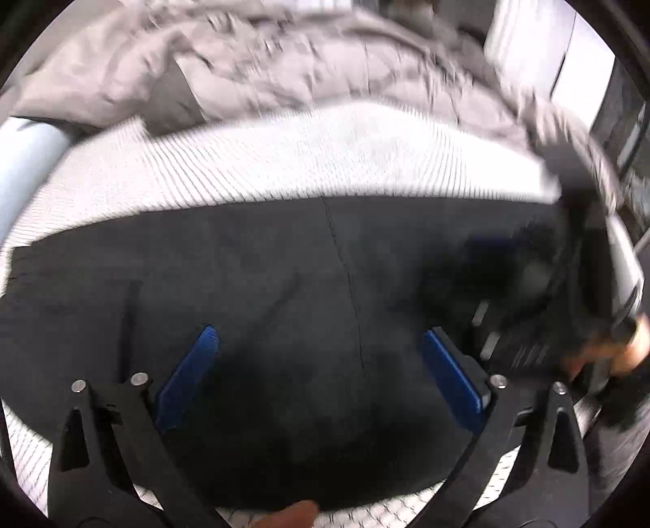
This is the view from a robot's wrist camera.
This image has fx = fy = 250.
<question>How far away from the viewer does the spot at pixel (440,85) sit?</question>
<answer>The distance between the lens and the spot at pixel (440,85) is 436 millimetres.</answer>
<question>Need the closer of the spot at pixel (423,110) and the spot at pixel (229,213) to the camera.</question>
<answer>Looking at the spot at pixel (423,110) and the spot at pixel (229,213), what sits nearer the lens is the spot at pixel (229,213).</answer>
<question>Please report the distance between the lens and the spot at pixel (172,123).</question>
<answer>The spot at pixel (172,123) is at a depth of 308 millimetres.</answer>
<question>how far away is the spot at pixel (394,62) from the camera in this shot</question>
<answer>The camera sees the spot at pixel (394,62) at a depth of 427 millimetres.</answer>
